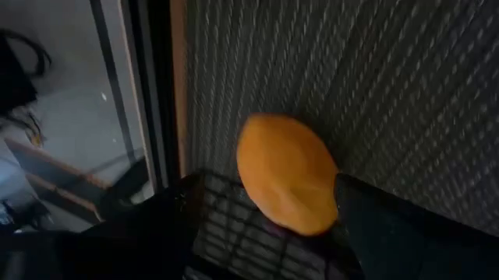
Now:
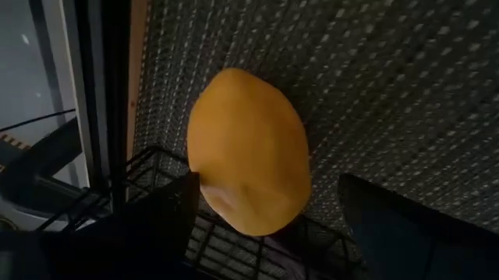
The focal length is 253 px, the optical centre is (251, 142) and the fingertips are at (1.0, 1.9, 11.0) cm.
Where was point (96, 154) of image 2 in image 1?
[159, 179]
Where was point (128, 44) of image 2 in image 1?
[174, 96]
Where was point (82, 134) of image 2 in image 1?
[149, 168]
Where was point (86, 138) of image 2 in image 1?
[152, 170]
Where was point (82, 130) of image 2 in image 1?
[149, 165]
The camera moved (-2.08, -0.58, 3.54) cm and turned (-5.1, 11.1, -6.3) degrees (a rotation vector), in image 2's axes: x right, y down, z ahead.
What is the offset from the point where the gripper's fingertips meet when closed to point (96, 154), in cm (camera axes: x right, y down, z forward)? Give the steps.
In image 1: (159, 179)
Lens distortion: small
Without the rotation = (159, 179) rotated by (5.1, -11.1, 6.3) degrees = (97, 145)
Parallax in y = 145 - 154 = -9 px, too small to triangulate
Depth ≈ 17.1 cm
Right of the camera = (x - centre x) × depth / focal length = (96 - 251) × 17.1 / 253 = -10.5 cm
Down from the camera = (y - centre y) × depth / focal length = (154 - 142) × 17.1 / 253 = 0.8 cm
From the fingertips = (right, down, depth) - fingertips = (-10.5, 0.8, 17.1) - (1.0, 1.9, 11.0) = (-11.5, -1.1, 6.1) cm
Between the fingers? no
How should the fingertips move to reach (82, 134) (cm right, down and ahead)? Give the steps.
In image 1: (149, 168)
Lens distortion: small
Without the rotation = (149, 168) rotated by (5.1, -11.1, 6.3) degrees = (86, 132)
Parallax in x = 86 - 82 = 4 px, too small to triangulate
Depth ≈ 15.5 cm
Right of the camera = (x - centre x) × depth / focal length = (82 - 251) × 15.5 / 253 = -10.4 cm
Down from the camera = (y - centre y) × depth / focal length = (134 - 142) × 15.5 / 253 = -0.5 cm
From the fingertips = (right, down, depth) - fingertips = (-10.4, -0.5, 15.5) - (1.0, 1.9, 11.0) = (-11.4, -2.4, 4.5) cm
Between the fingers? no
